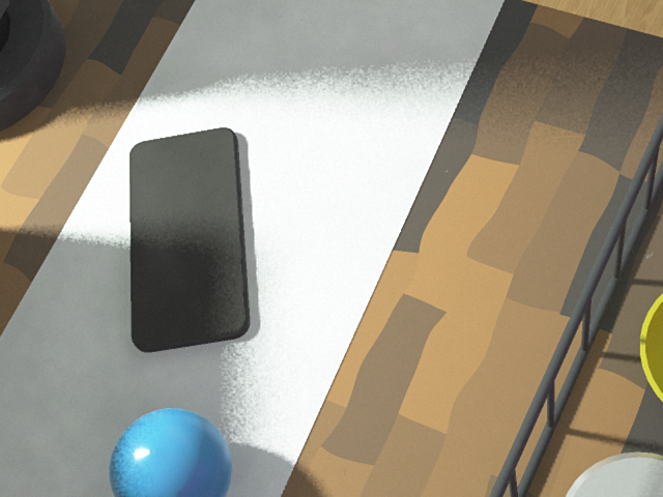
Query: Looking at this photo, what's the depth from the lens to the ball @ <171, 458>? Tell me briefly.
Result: From the lens, the ball @ <171, 458> is about 0.602 m away.
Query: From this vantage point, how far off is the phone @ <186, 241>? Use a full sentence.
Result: In this image, the depth of the phone @ <186, 241> is roughly 0.727 m.
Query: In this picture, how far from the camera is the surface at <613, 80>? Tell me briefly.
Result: The surface at <613, 80> is at a depth of 0.739 m.
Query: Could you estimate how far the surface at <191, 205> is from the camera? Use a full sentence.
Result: From where the picture was taken, the surface at <191, 205> is about 0.739 m away.
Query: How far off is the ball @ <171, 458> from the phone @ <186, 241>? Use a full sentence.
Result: Taking depth into account, the phone @ <186, 241> and the ball @ <171, 458> are 0.169 m apart.
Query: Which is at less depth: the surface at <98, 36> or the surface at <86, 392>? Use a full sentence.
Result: Comparing how far the surface at <98, 36> and the surface at <86, 392> are from the camera, the nearer is the surface at <86, 392>.
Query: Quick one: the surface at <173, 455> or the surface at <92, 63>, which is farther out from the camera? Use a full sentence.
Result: Depth comparison of the surface at <92, 63> and the surface at <173, 455>: the farther is the surface at <92, 63>.
